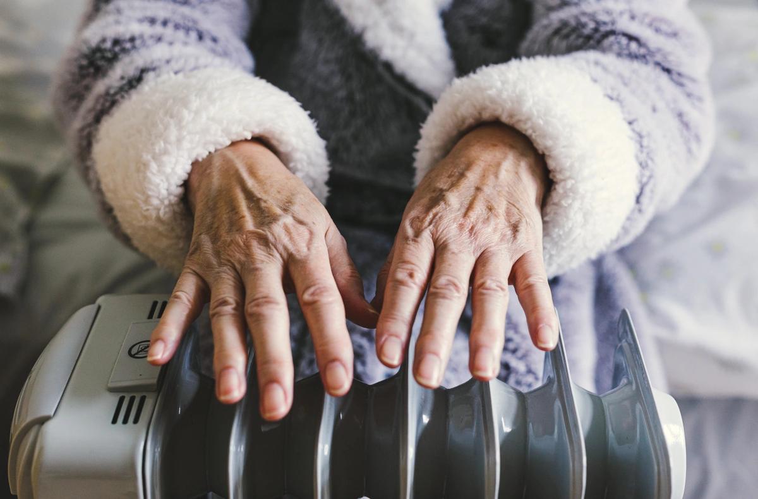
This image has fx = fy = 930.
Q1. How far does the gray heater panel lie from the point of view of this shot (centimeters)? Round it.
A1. 55 centimetres

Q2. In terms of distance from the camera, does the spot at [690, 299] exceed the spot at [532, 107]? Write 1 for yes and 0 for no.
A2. 1

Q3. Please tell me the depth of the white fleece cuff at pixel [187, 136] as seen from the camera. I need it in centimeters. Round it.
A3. 61 centimetres

